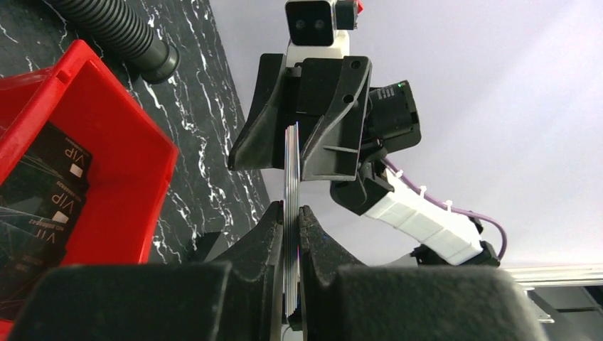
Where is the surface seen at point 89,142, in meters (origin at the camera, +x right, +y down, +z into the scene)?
(-0.183, -0.027, 0.269)

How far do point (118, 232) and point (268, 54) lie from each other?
192 millimetres

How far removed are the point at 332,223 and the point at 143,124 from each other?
693 millimetres

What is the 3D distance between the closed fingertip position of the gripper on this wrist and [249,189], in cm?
53.6

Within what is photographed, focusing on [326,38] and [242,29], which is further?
[242,29]

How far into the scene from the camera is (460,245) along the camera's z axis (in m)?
0.422

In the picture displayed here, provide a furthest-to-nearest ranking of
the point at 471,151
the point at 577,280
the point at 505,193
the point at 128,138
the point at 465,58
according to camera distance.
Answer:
the point at 577,280 → the point at 505,193 → the point at 471,151 → the point at 465,58 → the point at 128,138

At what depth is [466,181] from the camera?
731 mm

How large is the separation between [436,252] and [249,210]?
37.4 centimetres

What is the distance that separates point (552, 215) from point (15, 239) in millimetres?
989

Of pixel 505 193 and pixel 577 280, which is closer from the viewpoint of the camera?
pixel 505 193

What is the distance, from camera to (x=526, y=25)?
539 millimetres

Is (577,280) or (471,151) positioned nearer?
(471,151)

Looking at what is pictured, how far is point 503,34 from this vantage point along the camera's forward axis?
552 millimetres

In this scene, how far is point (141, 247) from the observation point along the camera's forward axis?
0.745 ft

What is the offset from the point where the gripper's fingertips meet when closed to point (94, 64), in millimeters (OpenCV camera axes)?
(-132, -91, 53)

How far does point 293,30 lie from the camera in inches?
10.77

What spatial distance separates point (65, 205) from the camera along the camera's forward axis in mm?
239

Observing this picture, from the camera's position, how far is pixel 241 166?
0.688 feet

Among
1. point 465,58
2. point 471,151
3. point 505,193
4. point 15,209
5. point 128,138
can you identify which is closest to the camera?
point 15,209

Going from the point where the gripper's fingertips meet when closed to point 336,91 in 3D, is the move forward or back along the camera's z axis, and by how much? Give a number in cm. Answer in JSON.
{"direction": "forward", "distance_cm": 8.7}

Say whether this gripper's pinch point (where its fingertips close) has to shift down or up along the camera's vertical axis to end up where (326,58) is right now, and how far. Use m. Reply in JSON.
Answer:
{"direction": "up", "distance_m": 0.116}

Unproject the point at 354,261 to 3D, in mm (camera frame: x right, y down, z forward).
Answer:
(15, 22, 78)

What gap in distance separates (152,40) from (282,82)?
0.166m

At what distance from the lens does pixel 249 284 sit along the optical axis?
0.140ft

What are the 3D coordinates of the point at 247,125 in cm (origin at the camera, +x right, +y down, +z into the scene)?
(-3.5, -3.5, 22.2)

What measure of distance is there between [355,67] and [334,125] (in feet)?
0.193
